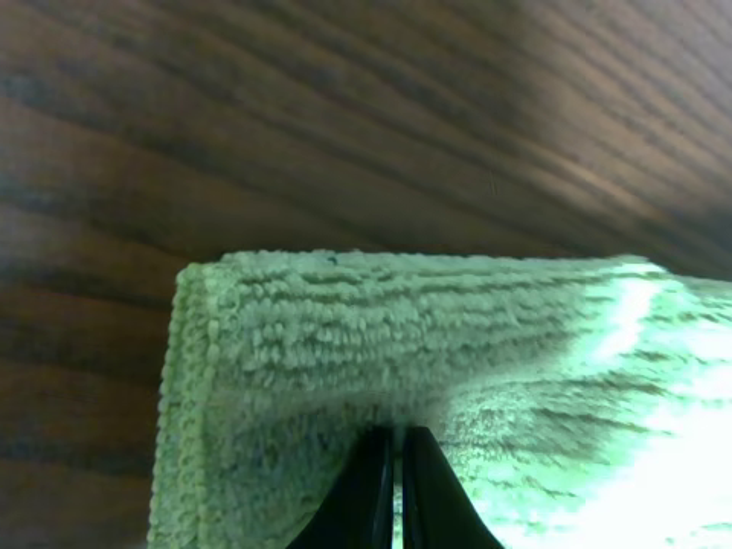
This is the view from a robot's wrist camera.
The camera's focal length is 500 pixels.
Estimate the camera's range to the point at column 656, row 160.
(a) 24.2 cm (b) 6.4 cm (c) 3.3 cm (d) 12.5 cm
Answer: (d) 12.5 cm
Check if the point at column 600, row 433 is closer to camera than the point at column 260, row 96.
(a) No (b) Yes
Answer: (a) No
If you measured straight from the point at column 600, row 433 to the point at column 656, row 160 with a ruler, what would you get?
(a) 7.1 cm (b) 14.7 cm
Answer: (a) 7.1 cm
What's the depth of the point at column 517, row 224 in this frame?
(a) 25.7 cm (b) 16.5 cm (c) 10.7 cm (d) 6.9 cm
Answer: (c) 10.7 cm
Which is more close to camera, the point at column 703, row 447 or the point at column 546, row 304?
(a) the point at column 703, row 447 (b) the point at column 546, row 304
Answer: (b) the point at column 546, row 304
